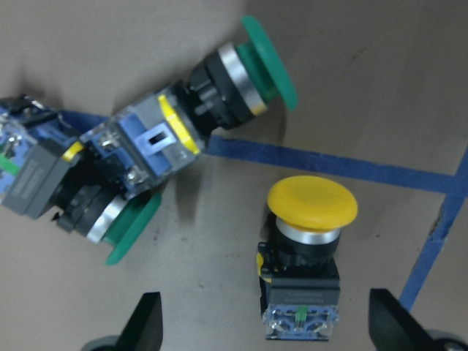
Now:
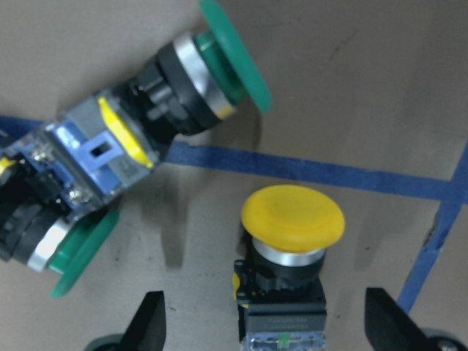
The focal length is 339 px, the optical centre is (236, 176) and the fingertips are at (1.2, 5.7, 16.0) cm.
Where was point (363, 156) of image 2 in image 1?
[375, 151]
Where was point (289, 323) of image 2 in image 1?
[307, 297]
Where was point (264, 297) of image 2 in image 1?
[286, 272]
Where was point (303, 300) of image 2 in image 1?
[320, 276]
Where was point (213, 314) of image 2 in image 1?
[236, 293]
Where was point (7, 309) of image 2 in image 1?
[58, 281]
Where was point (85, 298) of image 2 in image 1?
[125, 273]
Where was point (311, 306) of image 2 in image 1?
[326, 282]
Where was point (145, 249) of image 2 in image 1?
[180, 230]
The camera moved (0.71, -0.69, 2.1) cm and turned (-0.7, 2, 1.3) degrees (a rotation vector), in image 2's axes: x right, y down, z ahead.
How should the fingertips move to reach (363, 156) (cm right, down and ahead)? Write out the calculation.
Match in image 1: (375, 151)
Lens distortion: small
With the camera's turn undone = (375, 151) rotated by (0.7, -2, -1.3) degrees = (361, 144)
Parallax in y = 144 − 156 = -12 px
Pixels from centre = 144 − 176 = -32 px
Depth = (focal length × move down − pixels from centre × move ahead) / parallax = (339 × (-0.69) − (-32) × 2.1) / (-12) = (-233.91 − (-67.2)) / (-12) = -166.71 / (-12) = 13.9 cm
Right of the camera = (x − centre x) × depth / focal length = (363 − 236) × 13.9 / 339 = 5.2 cm
Down from the camera = (y − centre y) × depth / focal length = (156 − 176) × 13.9 / 339 = -0.8 cm
From the fingertips = (right, down, depth) − fingertips = (5.2, -0.8, 13.9) − (1.2, 5.7, 16.0) = (4.0, -6.5, -2.1) cm
Would the fingertips close on that exact spot? no
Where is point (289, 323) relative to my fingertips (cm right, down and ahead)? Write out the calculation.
Match in image 1: (307, 297)
Lens distortion: small
With the camera's turn undone = (307, 297) rotated by (0.7, -2, -1.3) degrees = (297, 290)
Parallax in y = 290 − 323 = -33 px
Pixels from centre = 290 − 176 = 114 px
Depth = (focal length × move down − pixels from centre × move ahead) / parallax = (339 × (-0.69) − 114 × 2.1) / (-33) = (-233.91 − 239.4) / (-33) = -473.31 / (-33) = 14.3 cm
Right of the camera = (x − centre x) × depth / focal length = (289 − 236) × 14.3 / 339 = 2.2 cm
Down from the camera = (y − centre y) × depth / focal length = (323 − 176) × 14.3 / 339 = 6.2 cm
From the fingertips = (right, down, depth) − fingertips = (2.2, 6.2, 14.3) − (1.2, 5.7, 16.0) = (1.0, 0.5, -1.7) cm
Would the fingertips close on that exact spot? yes
